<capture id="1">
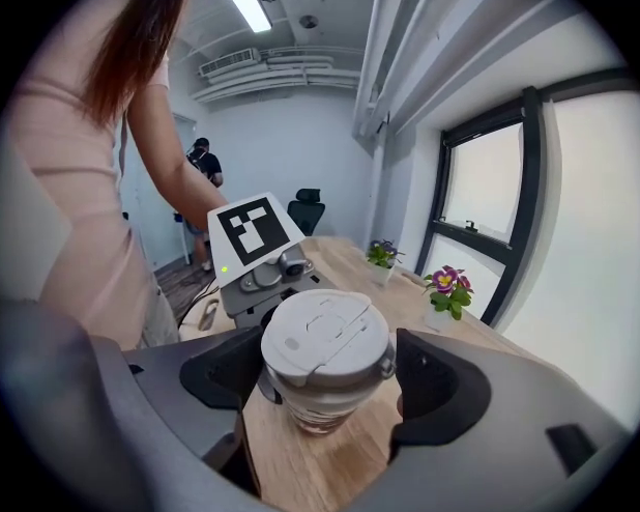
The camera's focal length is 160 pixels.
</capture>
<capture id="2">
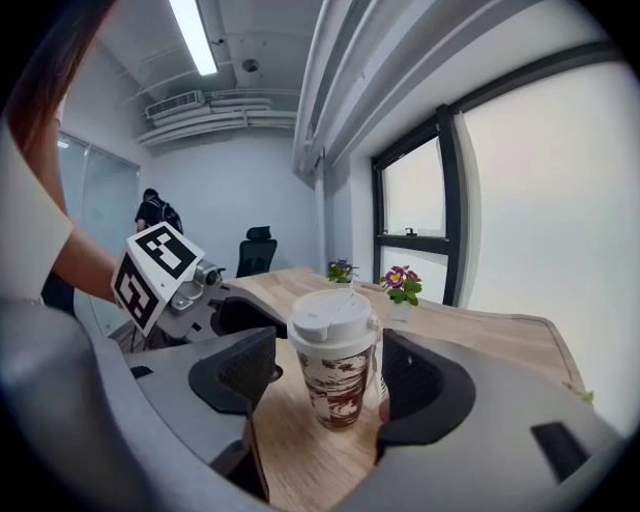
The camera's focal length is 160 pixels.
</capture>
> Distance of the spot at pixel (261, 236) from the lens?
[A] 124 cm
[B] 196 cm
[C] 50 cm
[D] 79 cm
[B]
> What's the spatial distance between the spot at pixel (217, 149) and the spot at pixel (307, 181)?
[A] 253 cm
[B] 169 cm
[B]
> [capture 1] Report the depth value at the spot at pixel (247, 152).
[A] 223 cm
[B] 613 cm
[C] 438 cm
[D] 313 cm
[A]
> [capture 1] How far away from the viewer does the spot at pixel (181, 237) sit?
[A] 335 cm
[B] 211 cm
[B]
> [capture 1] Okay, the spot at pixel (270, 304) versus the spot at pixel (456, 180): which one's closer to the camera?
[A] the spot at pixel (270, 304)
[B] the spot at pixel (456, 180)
[A]
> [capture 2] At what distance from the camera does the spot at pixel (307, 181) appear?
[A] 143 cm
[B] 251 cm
[B]
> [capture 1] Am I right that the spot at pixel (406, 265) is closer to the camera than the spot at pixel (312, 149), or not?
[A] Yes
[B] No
[A]
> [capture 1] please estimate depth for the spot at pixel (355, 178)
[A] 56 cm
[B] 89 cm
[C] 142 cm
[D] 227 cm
[D]
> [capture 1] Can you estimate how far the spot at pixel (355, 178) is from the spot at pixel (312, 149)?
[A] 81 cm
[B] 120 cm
[A]
